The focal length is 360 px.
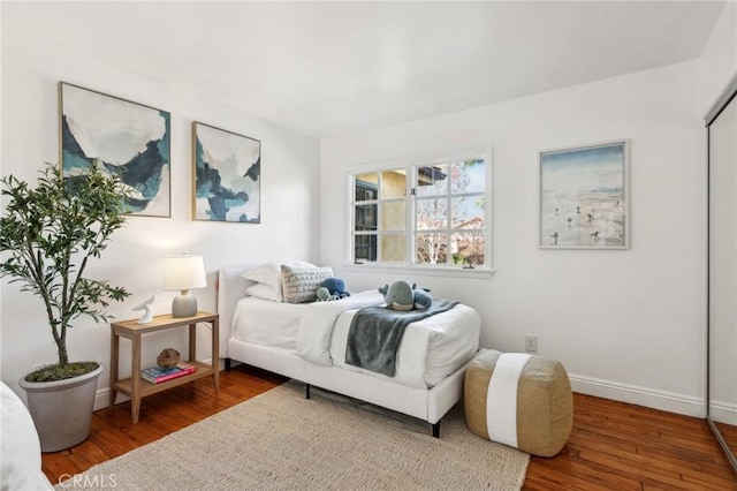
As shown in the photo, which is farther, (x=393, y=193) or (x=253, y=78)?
(x=393, y=193)

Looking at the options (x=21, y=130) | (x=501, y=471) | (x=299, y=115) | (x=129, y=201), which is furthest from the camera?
(x=299, y=115)

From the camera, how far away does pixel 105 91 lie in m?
2.55

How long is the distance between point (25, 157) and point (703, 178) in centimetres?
432

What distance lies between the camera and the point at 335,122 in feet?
12.3

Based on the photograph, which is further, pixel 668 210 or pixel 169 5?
pixel 668 210

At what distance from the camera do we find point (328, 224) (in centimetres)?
432

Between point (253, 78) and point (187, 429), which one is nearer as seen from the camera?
point (187, 429)

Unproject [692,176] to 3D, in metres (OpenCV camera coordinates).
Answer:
(2.18, -0.46, 2.43)

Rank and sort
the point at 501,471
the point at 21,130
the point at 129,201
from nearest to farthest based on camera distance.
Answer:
the point at 501,471
the point at 21,130
the point at 129,201

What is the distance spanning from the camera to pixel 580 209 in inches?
109

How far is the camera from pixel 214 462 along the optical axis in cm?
190

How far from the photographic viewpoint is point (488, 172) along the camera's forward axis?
3.21m

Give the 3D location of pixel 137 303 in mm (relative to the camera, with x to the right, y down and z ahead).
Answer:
(-1736, 437, 2717)

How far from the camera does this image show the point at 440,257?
11.7 feet

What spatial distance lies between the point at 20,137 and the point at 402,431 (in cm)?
293

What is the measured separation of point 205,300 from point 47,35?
2.10 metres

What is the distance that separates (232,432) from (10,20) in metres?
2.73

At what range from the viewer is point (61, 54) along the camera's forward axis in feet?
7.73

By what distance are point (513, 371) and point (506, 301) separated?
1.15 metres

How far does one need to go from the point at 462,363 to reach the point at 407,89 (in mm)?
2146

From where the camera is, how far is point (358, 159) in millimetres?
4078

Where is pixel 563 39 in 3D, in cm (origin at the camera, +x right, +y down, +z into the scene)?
(120, -126, 222)
